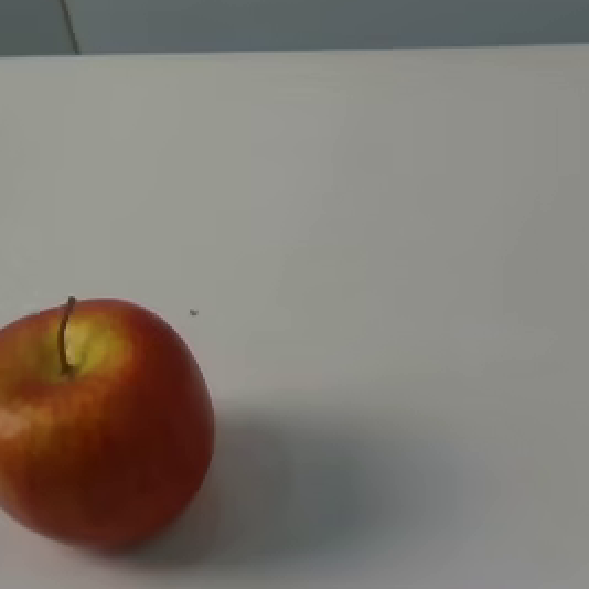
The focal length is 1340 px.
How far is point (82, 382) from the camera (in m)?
0.423
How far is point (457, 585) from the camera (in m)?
0.457
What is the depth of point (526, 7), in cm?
76.3
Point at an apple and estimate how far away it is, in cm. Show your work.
Location: (82, 400)
Endpoints: (45, 311), (136, 541)
Apparent span = √((136 - 45)² + (541 - 311)²) = 247 px
Real span ≈ 8.1 cm
Distance from the camera = focal length × real span / apparent span = 1340 × 8.1 / 247 = 43.9 cm
